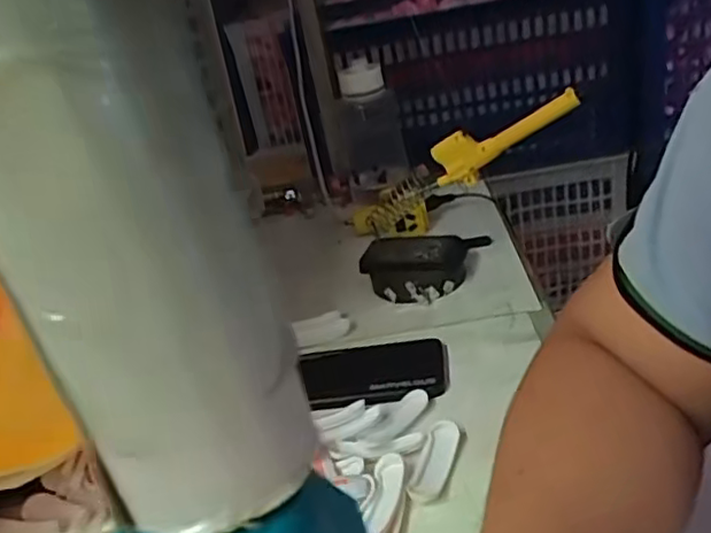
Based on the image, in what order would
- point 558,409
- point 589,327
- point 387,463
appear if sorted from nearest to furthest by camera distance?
point 558,409 → point 589,327 → point 387,463

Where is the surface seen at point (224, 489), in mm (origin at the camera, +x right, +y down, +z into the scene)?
(-18, 31, 95)

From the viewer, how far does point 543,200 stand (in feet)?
5.36

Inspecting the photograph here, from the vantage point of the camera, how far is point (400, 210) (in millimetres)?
727

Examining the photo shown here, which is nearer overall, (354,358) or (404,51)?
(354,358)

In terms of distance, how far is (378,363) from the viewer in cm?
58.3

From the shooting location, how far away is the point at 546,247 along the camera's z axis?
170.6 cm

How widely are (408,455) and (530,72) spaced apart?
123.9cm

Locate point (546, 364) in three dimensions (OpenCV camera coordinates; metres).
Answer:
(0.100, 0.051, 0.360)

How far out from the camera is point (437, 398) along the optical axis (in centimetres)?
53.8

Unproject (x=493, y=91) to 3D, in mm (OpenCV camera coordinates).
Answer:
(311, -395, 1553)

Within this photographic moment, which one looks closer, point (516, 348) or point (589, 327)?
point (589, 327)

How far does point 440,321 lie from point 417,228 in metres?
0.19

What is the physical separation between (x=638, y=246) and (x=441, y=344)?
0.29 meters

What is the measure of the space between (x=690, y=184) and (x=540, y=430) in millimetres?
127

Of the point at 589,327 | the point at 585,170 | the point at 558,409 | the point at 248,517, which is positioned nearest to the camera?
the point at 248,517

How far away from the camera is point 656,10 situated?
149.1cm

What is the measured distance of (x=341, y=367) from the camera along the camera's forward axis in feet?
1.93

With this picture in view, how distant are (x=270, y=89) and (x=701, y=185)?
167.4 centimetres

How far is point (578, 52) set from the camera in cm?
149.5

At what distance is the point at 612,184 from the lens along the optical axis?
5.498 feet

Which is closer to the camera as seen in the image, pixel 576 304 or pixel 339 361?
pixel 576 304

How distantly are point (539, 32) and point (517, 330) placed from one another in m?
1.06
